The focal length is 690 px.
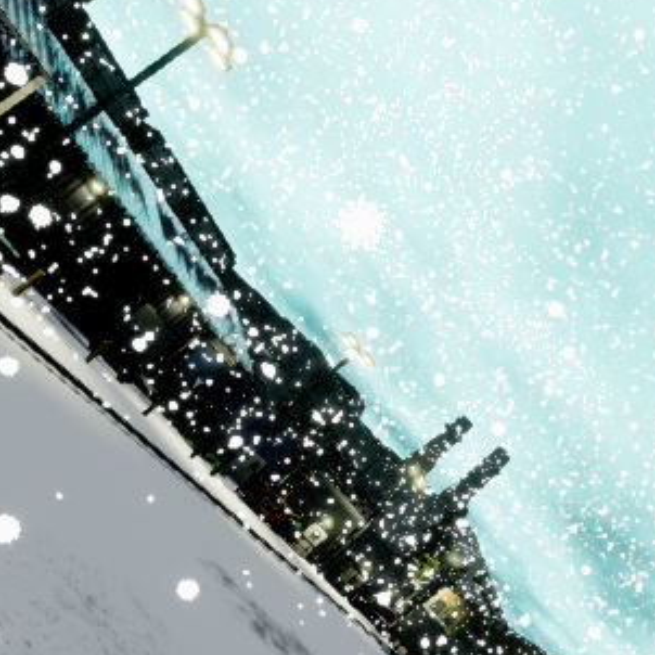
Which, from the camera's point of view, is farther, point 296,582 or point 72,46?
point 72,46

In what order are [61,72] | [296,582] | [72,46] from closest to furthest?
[296,582] → [61,72] → [72,46]

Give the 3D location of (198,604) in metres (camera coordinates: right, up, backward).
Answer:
(-2.42, -5.24, -12.58)

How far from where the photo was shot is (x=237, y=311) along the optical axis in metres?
51.8

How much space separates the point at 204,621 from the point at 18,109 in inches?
1243

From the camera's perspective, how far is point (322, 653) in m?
20.5

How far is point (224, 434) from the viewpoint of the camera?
45399mm

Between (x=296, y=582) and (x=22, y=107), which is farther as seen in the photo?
(x=22, y=107)

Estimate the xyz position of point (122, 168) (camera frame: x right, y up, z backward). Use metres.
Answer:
(-9.91, 7.29, -38.48)

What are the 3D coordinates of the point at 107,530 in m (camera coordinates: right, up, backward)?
(-3.63, -3.46, -11.60)

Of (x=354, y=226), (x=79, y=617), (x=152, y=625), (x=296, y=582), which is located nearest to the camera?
(x=354, y=226)

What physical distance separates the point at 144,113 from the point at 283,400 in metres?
18.4

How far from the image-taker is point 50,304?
118 feet

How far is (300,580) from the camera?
34.3m

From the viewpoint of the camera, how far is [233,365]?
48.9 m

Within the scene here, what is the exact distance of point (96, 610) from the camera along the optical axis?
8223 mm

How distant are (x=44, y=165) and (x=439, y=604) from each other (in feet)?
156

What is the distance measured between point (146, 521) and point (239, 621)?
2.91 meters

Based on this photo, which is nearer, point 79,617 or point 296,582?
point 79,617

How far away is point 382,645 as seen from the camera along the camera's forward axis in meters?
48.8

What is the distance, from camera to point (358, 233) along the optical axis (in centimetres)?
260

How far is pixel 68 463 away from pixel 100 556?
11.4 ft

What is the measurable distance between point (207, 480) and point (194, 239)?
910 inches
